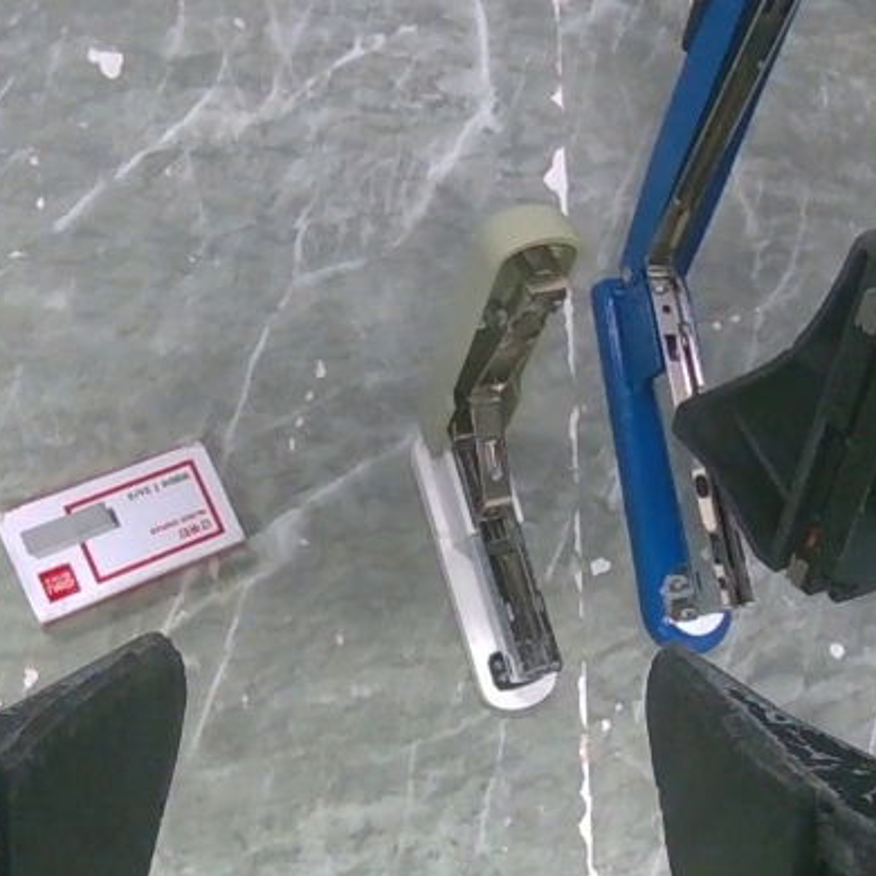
To grasp the small red-and-white box, the gripper must open about 0.037 m.
A ruler laid along the small red-and-white box would read about 0.067 m.
In camera coordinates, the small red-and-white box has a depth of 0.310 m.
